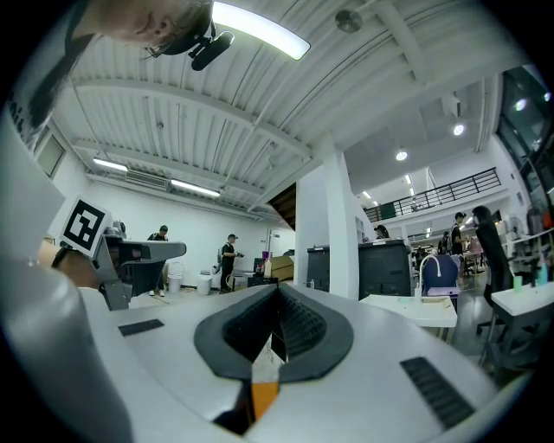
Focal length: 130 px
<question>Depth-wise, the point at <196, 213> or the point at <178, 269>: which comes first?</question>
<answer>the point at <178, 269></answer>
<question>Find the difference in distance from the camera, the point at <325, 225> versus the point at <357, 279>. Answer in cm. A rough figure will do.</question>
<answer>~141 cm</answer>
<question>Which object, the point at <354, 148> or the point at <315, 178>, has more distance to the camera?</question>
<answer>the point at <354, 148></answer>
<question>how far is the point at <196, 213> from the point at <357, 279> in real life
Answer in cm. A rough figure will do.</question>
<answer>~429 cm</answer>
